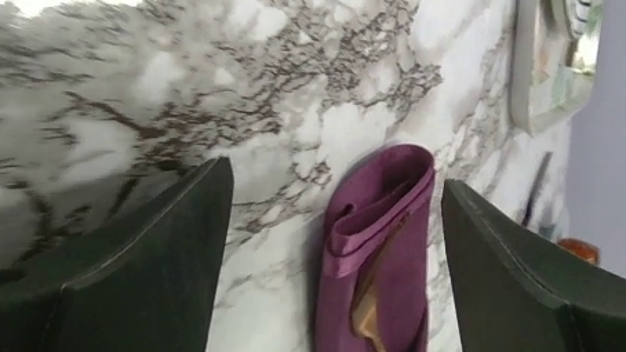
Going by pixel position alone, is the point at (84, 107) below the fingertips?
no
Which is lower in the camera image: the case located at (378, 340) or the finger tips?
the case located at (378, 340)
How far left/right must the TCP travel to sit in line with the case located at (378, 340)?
right: 1.4 cm
